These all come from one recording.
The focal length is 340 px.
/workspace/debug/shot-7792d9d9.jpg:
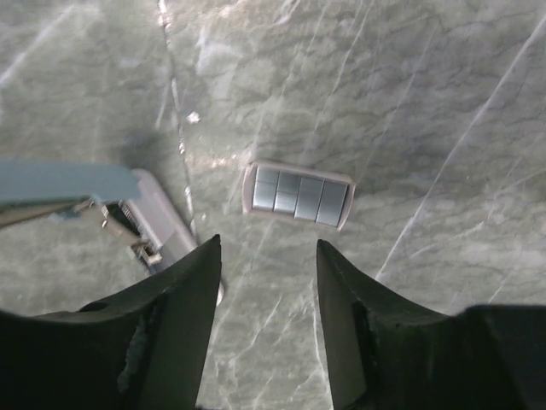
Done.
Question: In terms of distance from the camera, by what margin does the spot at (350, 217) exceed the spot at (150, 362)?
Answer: 133 millimetres.

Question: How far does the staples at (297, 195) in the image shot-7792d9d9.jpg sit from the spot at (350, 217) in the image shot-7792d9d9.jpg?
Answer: 37 millimetres.

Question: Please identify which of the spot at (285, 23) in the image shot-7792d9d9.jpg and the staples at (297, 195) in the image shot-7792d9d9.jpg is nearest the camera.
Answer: The spot at (285, 23) in the image shot-7792d9d9.jpg.

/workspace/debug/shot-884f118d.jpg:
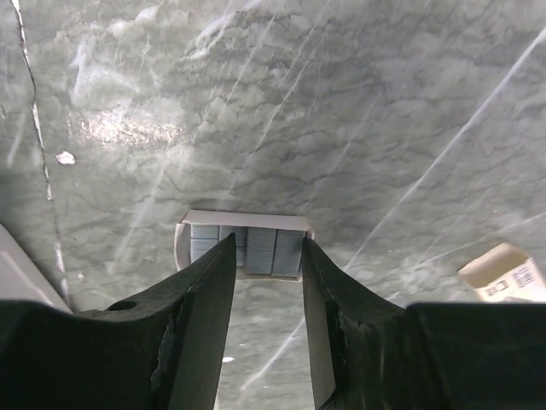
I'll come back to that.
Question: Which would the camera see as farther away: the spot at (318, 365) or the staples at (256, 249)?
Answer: The staples at (256, 249).

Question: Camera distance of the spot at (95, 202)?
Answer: 146 millimetres.

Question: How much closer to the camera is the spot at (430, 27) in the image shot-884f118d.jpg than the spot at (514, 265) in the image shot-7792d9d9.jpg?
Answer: 80 millimetres.

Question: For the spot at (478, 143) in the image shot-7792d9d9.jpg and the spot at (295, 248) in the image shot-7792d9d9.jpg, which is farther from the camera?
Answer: The spot at (295, 248) in the image shot-7792d9d9.jpg.

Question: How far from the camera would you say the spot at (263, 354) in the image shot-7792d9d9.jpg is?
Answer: 260 millimetres.

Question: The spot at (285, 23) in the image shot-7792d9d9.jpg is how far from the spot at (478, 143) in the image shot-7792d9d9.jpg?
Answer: 118 millimetres.

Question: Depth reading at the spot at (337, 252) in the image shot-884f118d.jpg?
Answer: 172 millimetres.

